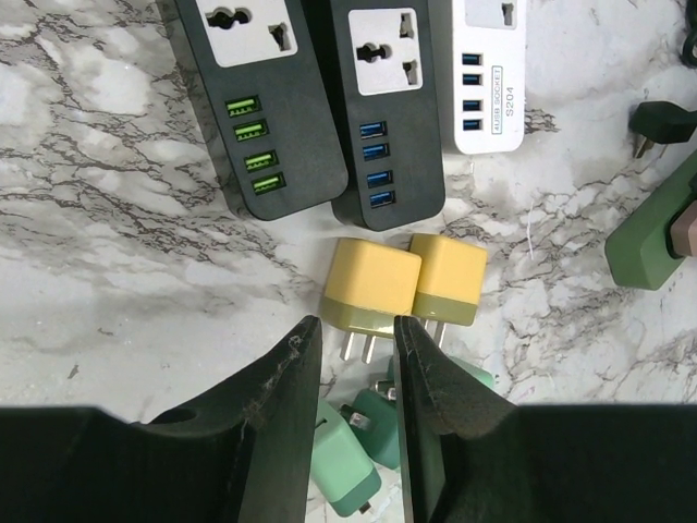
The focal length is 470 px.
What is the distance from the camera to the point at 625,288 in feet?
1.190

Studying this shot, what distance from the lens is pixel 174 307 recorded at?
0.216 meters

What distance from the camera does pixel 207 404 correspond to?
3.20 inches

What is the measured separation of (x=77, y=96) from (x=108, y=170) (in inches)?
1.15

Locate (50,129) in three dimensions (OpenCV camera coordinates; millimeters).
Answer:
(-113, -50, 188)

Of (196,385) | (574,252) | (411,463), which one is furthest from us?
(574,252)

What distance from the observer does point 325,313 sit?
237 millimetres

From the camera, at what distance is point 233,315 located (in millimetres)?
227

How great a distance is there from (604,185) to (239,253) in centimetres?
27.0

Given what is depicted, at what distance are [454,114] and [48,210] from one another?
181 millimetres

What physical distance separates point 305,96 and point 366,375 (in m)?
0.151

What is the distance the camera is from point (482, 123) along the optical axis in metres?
0.239

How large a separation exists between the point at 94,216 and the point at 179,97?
60mm

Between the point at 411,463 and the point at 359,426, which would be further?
the point at 359,426

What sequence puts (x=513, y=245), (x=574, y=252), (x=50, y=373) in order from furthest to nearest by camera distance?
(x=574, y=252)
(x=513, y=245)
(x=50, y=373)

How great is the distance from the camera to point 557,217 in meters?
0.316

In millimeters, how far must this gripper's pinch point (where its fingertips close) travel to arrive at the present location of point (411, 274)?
94

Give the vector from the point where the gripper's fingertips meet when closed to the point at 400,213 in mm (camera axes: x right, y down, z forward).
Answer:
(21, -44, 75)

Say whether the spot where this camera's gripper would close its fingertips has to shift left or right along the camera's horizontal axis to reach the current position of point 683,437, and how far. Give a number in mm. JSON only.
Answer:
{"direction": "right", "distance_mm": 20}

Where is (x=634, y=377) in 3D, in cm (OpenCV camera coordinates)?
(24.6, 10.0, 38.4)

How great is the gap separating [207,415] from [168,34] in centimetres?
18.0

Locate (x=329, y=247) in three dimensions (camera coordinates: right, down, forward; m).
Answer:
(-0.009, -0.007, 0.244)

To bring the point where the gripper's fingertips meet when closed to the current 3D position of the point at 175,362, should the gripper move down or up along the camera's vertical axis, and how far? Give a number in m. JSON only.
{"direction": "down", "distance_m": 0.025}

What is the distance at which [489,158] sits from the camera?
0.283m

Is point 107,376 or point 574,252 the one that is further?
point 574,252

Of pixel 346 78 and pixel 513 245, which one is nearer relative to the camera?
pixel 346 78

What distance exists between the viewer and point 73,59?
18.8 centimetres
